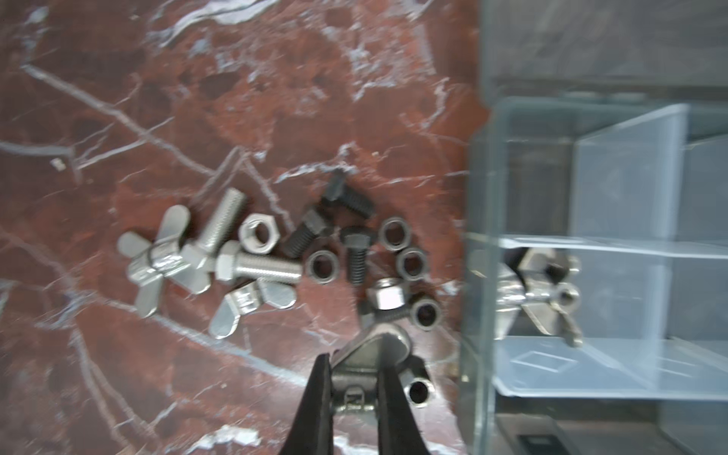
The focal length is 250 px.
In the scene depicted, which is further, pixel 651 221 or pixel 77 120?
pixel 77 120

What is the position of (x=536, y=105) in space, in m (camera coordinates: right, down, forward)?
(0.085, -0.055, 0.125)

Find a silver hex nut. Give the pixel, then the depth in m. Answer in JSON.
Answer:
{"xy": [259, 236], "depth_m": 0.174}

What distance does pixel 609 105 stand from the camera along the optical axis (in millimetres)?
124

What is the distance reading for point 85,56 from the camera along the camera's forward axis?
16.9 centimetres

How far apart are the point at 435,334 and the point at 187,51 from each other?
0.25 metres

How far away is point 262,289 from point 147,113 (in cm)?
13.5

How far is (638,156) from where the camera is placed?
129 millimetres

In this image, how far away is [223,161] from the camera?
0.567 ft

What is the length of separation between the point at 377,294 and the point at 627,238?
0.14 metres

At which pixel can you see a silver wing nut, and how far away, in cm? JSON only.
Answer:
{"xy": [368, 355], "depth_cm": 9.4}

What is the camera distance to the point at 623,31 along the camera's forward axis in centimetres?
16.7

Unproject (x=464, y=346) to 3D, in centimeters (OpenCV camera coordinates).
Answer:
(6.7, 7.4, 16.8)

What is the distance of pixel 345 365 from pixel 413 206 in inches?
4.35

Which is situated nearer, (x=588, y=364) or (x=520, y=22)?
(x=588, y=364)

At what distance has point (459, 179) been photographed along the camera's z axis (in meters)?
0.17

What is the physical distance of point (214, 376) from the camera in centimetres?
18.1

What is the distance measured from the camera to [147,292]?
0.16 meters
